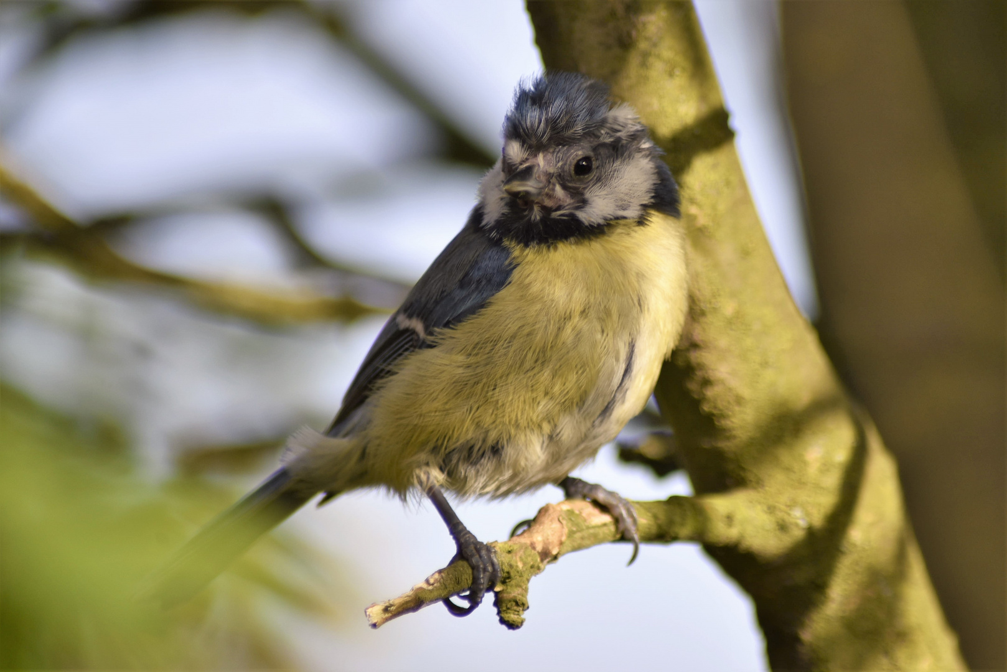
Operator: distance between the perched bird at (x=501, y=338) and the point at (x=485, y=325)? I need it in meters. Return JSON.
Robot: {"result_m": 0.005}
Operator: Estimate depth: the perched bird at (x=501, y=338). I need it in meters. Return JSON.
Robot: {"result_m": 0.175}
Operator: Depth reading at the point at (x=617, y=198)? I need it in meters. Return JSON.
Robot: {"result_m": 0.189}
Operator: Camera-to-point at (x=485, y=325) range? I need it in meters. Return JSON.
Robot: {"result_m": 0.178}
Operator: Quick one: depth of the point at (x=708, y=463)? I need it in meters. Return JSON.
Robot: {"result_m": 0.187}
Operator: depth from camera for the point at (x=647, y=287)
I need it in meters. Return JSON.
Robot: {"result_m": 0.176}
